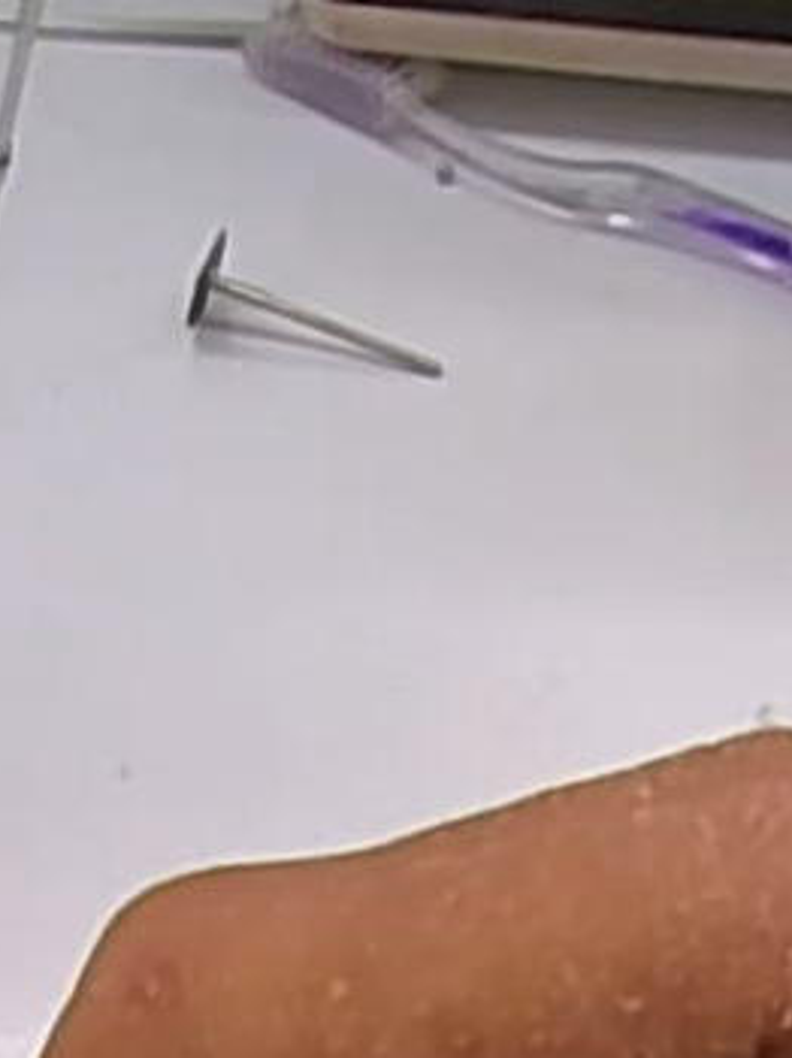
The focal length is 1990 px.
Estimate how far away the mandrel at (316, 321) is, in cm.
34.2
